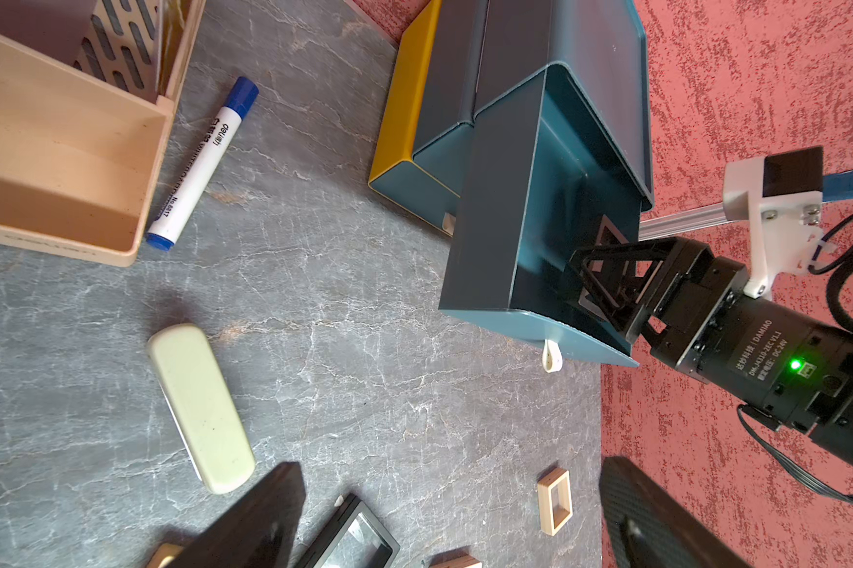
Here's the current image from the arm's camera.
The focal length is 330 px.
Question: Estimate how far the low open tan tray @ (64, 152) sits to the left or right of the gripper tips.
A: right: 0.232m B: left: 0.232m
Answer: B

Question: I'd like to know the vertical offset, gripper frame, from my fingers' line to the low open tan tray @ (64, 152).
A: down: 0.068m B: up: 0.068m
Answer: B

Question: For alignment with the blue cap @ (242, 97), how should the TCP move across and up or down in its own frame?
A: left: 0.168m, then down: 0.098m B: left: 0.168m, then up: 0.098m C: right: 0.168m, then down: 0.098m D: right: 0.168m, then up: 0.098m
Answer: B

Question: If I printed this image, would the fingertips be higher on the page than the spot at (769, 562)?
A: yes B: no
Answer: A

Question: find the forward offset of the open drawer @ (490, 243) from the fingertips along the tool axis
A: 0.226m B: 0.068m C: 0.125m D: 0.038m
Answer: C

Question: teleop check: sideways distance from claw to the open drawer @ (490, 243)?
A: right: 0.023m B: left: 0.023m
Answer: A

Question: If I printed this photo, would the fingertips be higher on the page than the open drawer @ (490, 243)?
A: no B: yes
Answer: A

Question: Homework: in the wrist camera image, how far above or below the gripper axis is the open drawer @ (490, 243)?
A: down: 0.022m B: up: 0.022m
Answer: B

